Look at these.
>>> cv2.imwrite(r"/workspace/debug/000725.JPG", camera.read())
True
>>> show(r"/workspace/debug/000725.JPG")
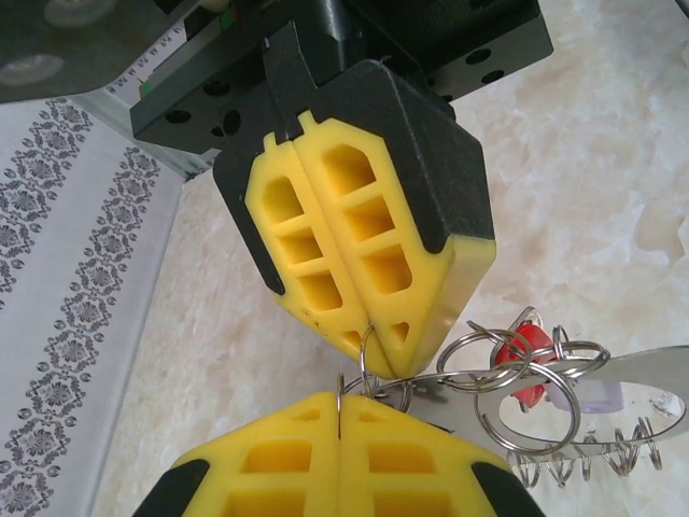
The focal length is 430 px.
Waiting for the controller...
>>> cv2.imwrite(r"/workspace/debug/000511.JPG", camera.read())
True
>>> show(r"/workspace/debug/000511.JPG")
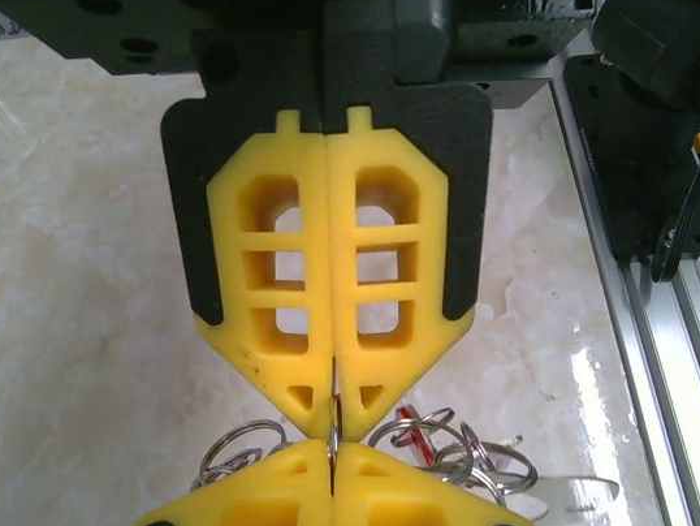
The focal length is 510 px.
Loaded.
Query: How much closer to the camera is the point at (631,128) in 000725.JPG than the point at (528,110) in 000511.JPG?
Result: 0.117 m
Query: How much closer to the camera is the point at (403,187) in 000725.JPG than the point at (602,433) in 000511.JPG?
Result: 0.223 m
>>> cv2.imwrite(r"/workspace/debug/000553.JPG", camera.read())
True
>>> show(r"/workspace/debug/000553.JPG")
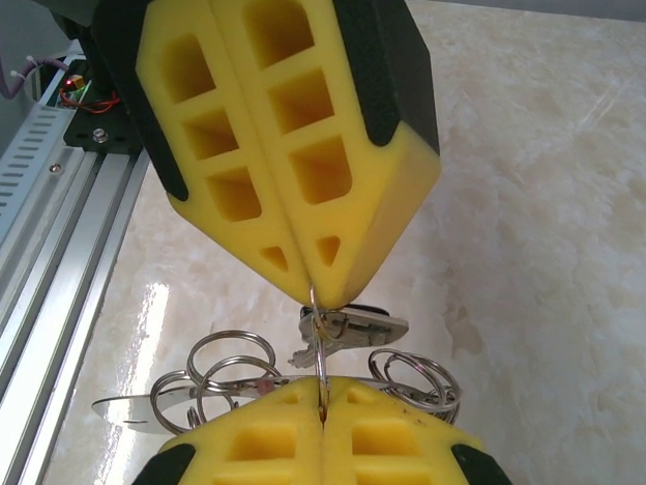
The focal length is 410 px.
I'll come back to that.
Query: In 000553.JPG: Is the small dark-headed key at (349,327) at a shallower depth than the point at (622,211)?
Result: yes
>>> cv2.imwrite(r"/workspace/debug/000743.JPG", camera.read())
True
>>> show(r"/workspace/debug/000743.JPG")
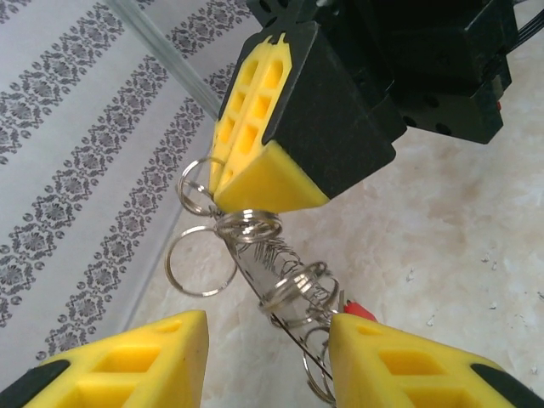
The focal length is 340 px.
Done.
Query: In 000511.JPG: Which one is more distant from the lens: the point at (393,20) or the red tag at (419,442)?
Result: the red tag at (419,442)
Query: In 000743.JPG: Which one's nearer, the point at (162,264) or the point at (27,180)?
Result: the point at (27,180)
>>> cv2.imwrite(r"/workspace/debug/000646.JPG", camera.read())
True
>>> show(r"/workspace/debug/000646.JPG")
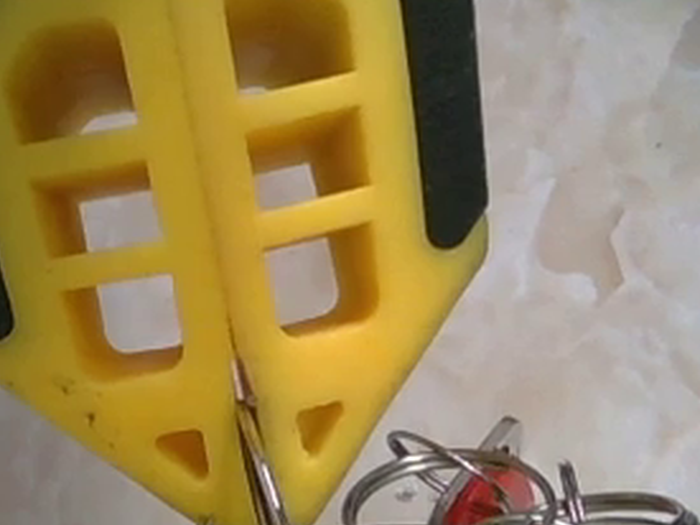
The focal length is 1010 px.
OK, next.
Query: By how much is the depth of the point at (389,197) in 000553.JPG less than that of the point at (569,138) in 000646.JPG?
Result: 0.288 m
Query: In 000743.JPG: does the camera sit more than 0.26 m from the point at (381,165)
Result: no
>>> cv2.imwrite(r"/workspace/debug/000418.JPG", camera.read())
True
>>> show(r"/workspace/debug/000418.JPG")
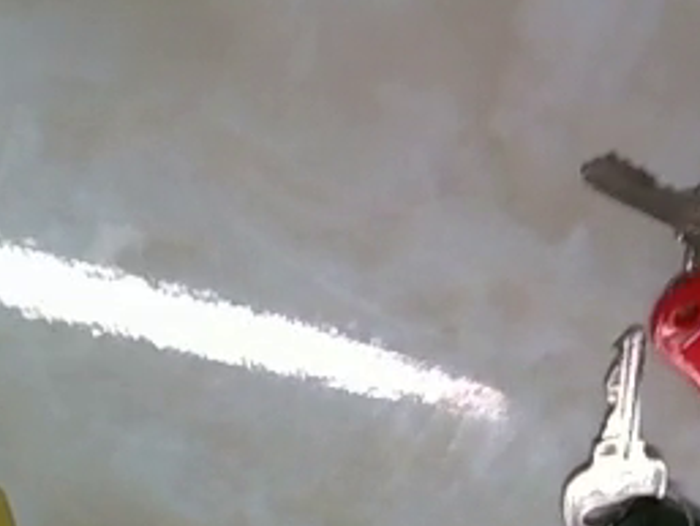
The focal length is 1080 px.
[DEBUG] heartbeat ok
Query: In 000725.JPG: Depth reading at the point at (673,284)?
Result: 0.260 m
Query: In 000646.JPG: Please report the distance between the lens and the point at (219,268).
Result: 0.091 m
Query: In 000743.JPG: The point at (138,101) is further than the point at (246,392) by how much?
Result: 0.358 m
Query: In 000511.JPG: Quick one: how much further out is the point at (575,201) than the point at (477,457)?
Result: 0.084 m
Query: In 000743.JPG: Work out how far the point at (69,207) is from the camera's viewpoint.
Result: 0.599 m
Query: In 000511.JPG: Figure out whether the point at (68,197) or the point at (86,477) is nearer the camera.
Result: the point at (86,477)
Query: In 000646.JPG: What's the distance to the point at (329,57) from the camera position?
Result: 0.093 m
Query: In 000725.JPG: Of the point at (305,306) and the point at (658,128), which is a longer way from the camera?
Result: the point at (658,128)
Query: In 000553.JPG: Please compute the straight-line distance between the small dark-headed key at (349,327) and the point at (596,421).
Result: 0.289 m
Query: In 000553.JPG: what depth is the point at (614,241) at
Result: 0.381 m
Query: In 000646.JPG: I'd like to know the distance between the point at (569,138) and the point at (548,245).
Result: 0.043 m
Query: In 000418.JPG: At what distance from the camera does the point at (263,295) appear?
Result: 0.195 m
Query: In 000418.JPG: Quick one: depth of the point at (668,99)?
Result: 0.200 m
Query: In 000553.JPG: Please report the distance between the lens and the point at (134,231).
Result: 0.339 m
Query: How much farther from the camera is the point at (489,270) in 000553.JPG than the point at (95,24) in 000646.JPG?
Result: 0.268 m
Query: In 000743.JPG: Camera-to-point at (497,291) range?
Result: 0.300 m
